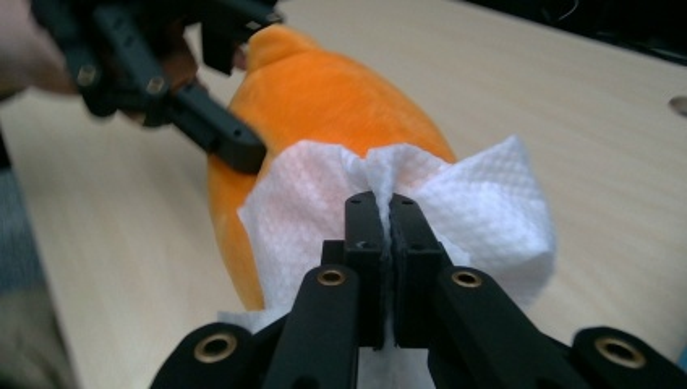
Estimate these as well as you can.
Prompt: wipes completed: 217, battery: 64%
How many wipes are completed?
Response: 217 wipes

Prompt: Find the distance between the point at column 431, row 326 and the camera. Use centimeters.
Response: 7.3

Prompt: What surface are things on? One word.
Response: Table

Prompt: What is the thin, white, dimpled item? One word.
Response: Tissue

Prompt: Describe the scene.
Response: A black gripper pinches a white, textured tissue in front of a soft orange plush object on a pale wood-look table. Another black gripper, with a hand behind it, is touching the orange object at the upper left.

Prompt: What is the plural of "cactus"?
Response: Cacti or cactuses

